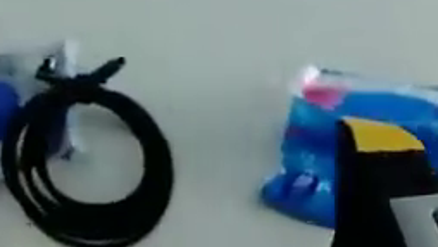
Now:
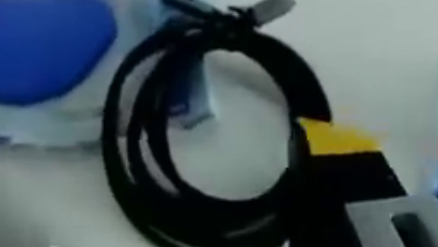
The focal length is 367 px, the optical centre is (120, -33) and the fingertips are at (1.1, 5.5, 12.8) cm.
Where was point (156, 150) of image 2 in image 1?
[42, 177]
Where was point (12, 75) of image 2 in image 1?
out of view
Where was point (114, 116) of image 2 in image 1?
[13, 158]
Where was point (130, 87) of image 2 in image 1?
[21, 137]
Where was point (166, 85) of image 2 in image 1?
[46, 132]
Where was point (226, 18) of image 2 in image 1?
[75, 82]
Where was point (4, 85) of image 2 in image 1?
out of view
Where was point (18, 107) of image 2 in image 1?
out of view
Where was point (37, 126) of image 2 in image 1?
out of view
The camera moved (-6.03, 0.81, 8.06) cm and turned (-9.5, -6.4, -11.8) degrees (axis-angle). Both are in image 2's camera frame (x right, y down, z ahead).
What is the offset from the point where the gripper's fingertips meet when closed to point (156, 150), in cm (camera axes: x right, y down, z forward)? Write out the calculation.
Same point in image 1: (42, 177)
Lens distortion: too large to triangulate
Estimated depth ≈ 13.3 cm
Right of the camera ≈ 1.4 cm
Down from the camera ≈ 7.3 cm
Offset = (right, down, depth) − fingertips = (1.4, 7.3, 13.3) − (1.1, 5.5, 12.8) = (0.3, 1.8, 0.5) cm
If I closed now, would that point be between the fingertips? maybe
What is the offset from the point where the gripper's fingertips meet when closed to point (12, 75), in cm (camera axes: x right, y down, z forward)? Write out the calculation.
Same point in image 1: out of view, so can't triangulate
Estimated depth ≈ 18.4 cm
Right of the camera ≈ -5.8 cm
Down from the camera ≈ 5.7 cm
Offset = (right, down, depth) − fingertips = (-5.8, 5.7, 18.4) − (1.1, 5.5, 12.8) = (-6.9, 0.2, 5.6) cm
If I closed now, would that point be between the fingertips? no
